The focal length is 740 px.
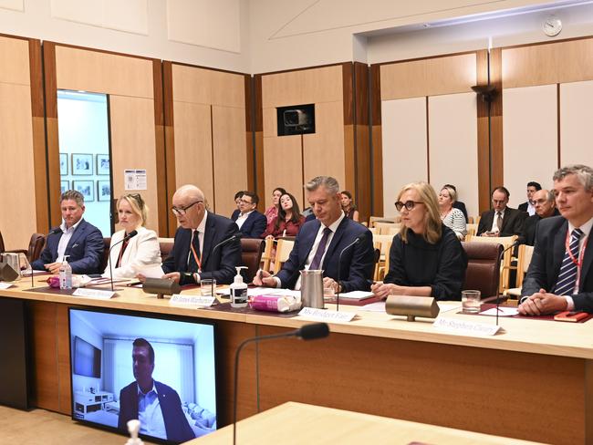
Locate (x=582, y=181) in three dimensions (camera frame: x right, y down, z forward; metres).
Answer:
(1.32, -0.19, 3.41)

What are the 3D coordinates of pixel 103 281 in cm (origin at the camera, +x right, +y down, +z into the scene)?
(-125, 38, 479)

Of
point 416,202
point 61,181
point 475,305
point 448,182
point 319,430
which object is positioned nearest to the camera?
point 319,430

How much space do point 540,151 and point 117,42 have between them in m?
6.02

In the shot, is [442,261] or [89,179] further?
[89,179]

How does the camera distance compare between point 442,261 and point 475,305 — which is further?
point 442,261

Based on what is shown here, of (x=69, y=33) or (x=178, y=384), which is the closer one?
(x=178, y=384)

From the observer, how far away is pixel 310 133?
11.7 meters

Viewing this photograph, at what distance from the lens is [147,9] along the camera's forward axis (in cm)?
1034

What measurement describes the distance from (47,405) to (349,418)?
9.90 feet

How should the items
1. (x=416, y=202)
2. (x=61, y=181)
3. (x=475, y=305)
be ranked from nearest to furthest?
(x=475, y=305) < (x=416, y=202) < (x=61, y=181)

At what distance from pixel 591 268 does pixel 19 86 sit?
24.2 feet

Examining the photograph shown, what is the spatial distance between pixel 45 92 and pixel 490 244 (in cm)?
669

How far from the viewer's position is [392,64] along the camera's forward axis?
11.3m

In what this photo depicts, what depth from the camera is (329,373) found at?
10.7ft

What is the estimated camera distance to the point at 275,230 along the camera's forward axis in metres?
9.73

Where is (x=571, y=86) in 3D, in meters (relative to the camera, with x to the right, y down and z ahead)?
(3.73, -1.85, 9.98)

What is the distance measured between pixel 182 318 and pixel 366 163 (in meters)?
8.26

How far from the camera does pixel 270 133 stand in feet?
39.7

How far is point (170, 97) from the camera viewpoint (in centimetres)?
1073

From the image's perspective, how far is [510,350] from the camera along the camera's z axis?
2.75 meters

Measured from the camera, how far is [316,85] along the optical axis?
1152 centimetres

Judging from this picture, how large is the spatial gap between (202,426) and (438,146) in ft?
26.8
